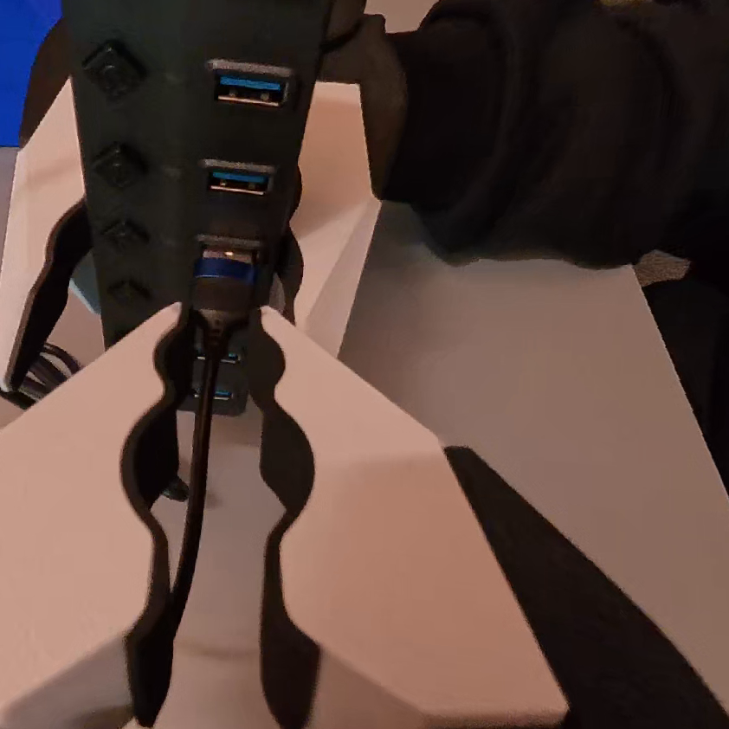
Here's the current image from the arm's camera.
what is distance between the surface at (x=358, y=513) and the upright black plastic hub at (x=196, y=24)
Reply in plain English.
In the real scene, the surface at (x=358, y=513) and the upright black plastic hub at (x=196, y=24) are separated by 83 millimeters, point to point.

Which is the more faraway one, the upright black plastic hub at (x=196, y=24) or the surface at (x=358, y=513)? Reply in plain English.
Between the surface at (x=358, y=513) and the upright black plastic hub at (x=196, y=24), the one that lies farther from the camera is the upright black plastic hub at (x=196, y=24).

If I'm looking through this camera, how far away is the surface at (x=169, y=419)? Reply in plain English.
The distance from the camera to the surface at (x=169, y=419) comes out to 102 millimeters.

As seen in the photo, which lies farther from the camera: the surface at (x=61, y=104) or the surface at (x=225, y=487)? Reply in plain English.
Looking at the surface at (x=61, y=104) and the surface at (x=225, y=487), the one further back is the surface at (x=225, y=487).

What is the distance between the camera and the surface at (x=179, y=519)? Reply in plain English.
The depth of the surface at (x=179, y=519) is 284 millimeters.

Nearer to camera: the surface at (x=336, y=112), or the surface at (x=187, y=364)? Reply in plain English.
In the depth comparison of the surface at (x=336, y=112) and the surface at (x=187, y=364), the closer one is the surface at (x=187, y=364).

